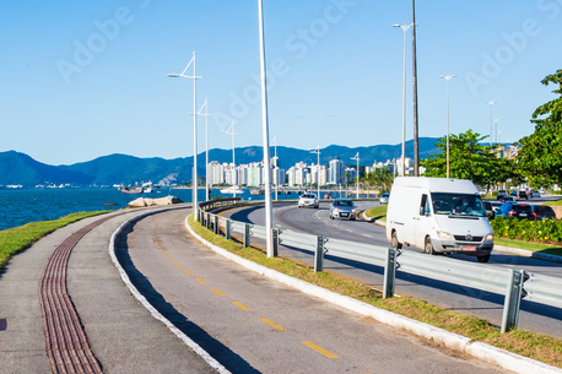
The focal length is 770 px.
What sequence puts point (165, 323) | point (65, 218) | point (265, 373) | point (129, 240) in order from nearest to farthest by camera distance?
point (265, 373) → point (165, 323) → point (129, 240) → point (65, 218)

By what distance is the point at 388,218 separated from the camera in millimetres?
29001

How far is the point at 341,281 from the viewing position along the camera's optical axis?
683 inches

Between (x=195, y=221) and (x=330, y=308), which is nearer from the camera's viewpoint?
(x=330, y=308)

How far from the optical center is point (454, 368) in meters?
10.1

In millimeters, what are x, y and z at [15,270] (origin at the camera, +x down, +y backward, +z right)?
(2449, -22016, -7845)

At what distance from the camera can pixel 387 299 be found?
14273 millimetres

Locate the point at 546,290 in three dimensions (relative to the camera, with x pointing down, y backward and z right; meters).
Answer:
(1.49, -11.38, 3.76)

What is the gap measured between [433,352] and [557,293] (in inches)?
75.3

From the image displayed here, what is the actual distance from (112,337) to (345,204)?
5022cm

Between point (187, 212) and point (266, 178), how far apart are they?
40.8 m

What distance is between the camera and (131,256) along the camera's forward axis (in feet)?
89.0

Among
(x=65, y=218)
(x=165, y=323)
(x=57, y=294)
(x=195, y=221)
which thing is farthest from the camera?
(x=65, y=218)

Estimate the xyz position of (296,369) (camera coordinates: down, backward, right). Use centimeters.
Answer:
(241, -1004, 20)

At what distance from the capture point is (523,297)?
1161cm

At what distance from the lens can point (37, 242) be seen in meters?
33.6

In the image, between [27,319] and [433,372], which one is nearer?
[433,372]

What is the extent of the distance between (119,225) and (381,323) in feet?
114

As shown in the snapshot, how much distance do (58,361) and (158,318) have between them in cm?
358

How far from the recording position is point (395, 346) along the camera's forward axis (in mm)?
11451

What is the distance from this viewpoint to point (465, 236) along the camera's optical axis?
970 inches

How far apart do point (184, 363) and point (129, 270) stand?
13055 mm
